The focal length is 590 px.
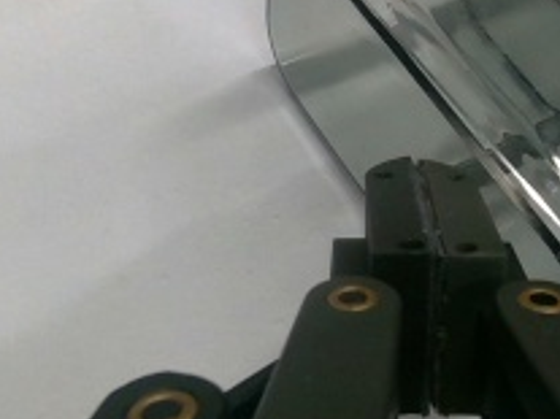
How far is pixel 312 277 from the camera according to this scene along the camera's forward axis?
128 mm

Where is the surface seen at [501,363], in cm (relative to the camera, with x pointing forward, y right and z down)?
(6.9, 2.7, 1.9)

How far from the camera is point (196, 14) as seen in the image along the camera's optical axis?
0.161m

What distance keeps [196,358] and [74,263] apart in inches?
1.26

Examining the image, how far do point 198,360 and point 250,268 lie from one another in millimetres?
22

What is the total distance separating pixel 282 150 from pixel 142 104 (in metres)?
0.035

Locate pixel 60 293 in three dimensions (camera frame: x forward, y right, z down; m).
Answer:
(0.124, -0.043, 0.017)

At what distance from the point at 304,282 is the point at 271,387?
66mm

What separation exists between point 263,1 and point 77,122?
6.0cm

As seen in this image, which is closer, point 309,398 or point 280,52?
point 309,398

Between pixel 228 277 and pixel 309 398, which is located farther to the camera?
pixel 228 277

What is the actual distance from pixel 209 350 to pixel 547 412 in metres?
0.075

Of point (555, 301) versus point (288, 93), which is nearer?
point (555, 301)

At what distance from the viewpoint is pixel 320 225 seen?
13.4 cm

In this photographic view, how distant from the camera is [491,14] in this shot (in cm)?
17.0

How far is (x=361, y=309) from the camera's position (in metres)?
0.073

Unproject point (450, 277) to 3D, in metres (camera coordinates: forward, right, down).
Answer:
(0.078, 0.023, 0.009)

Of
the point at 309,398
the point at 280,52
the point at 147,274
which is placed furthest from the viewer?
the point at 280,52

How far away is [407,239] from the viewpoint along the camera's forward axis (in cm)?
8.3

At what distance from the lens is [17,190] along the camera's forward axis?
5.29 inches

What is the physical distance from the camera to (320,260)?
0.426 feet

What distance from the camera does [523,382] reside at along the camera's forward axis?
0.063m

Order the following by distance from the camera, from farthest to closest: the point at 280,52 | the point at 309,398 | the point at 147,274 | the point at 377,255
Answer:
the point at 280,52 → the point at 147,274 → the point at 377,255 → the point at 309,398
